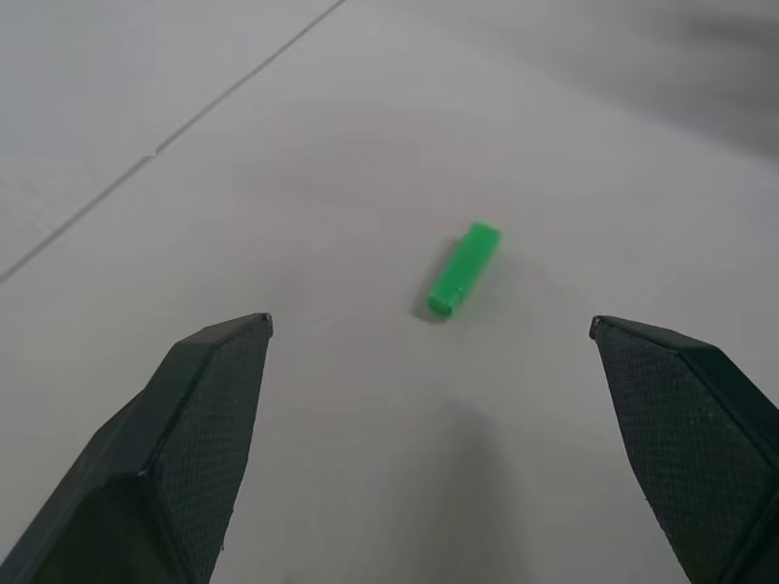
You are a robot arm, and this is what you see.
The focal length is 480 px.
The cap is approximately 1.2 cm in width.
